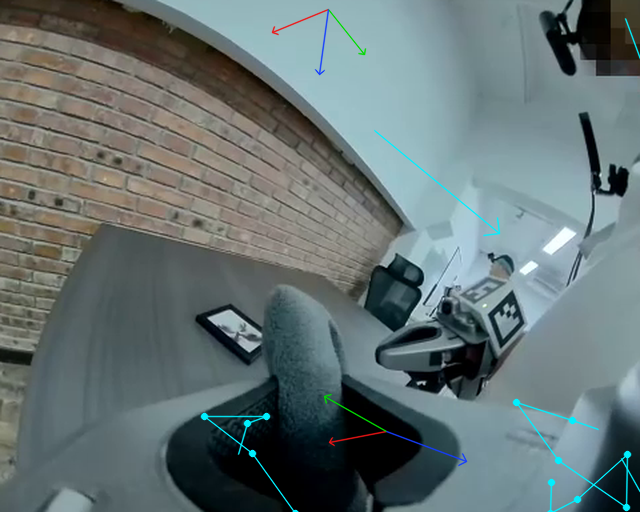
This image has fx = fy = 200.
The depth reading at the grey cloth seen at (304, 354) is 9.0 centimetres.
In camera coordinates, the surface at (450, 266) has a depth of 252.5 centimetres.
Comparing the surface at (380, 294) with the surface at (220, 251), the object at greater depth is the surface at (380, 294).
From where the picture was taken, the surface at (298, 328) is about 9.7 centimetres away.
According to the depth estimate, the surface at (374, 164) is 100.6 centimetres from the camera.
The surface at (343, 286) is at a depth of 157.1 centimetres.
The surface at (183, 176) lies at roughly 62.3 centimetres from the camera.
